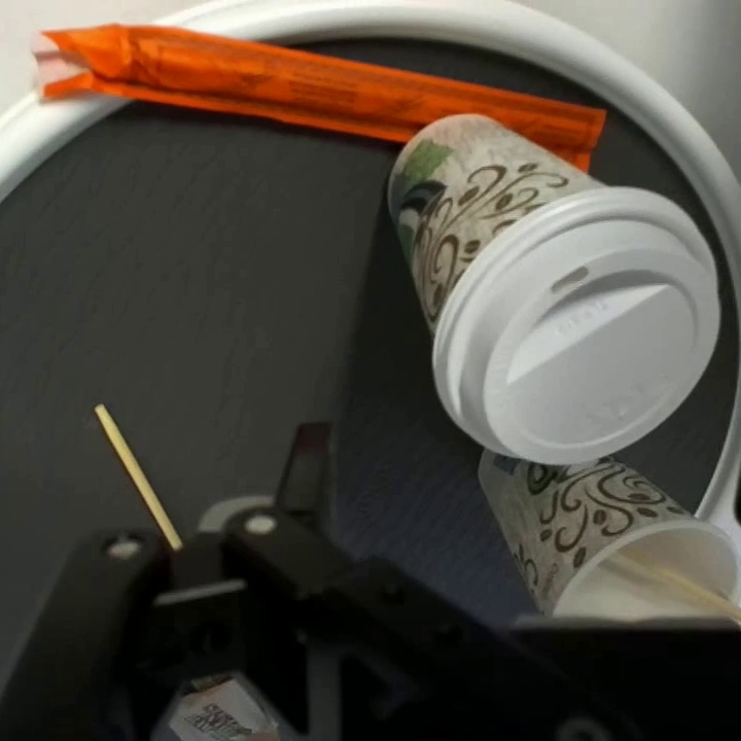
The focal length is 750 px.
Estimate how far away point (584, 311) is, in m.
0.208
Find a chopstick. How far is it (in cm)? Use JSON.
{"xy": [102, 413], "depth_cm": 32.2}
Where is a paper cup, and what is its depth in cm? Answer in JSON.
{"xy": [596, 528], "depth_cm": 30.0}
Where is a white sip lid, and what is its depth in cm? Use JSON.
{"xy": [577, 322], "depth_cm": 21.0}
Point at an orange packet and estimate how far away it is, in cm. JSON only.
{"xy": [184, 68], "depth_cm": 25.7}
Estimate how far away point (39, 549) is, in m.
0.344
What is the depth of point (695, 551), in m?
0.320
